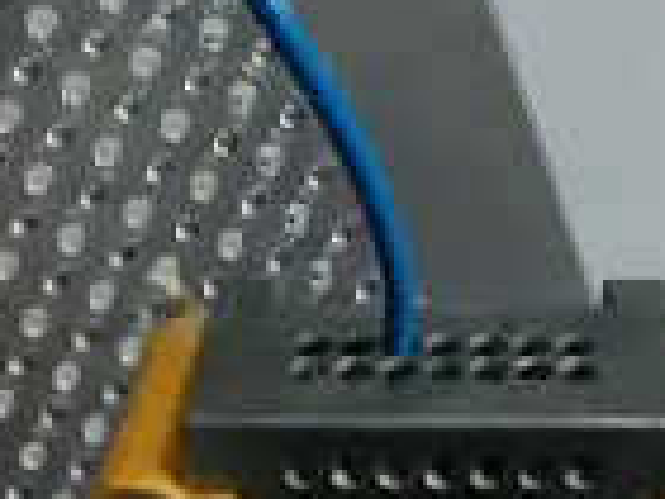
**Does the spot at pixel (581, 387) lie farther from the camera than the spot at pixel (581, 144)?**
no

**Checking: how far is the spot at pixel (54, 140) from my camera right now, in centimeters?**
~40cm

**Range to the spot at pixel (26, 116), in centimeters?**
~39cm

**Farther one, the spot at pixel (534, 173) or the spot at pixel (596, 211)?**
the spot at pixel (596, 211)

